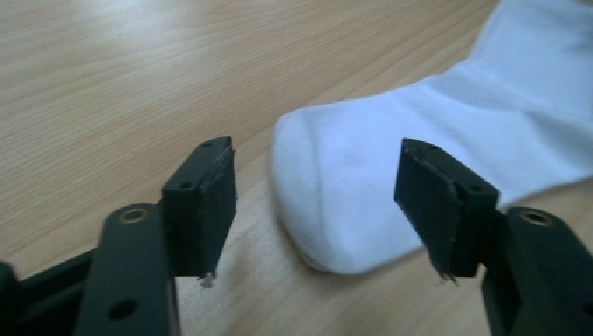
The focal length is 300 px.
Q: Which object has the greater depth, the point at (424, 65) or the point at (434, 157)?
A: the point at (424, 65)
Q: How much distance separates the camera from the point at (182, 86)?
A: 17.7 cm
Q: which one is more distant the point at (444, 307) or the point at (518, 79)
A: the point at (518, 79)
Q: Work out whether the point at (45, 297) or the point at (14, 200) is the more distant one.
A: the point at (14, 200)
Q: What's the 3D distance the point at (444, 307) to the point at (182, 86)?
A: 17.5 cm
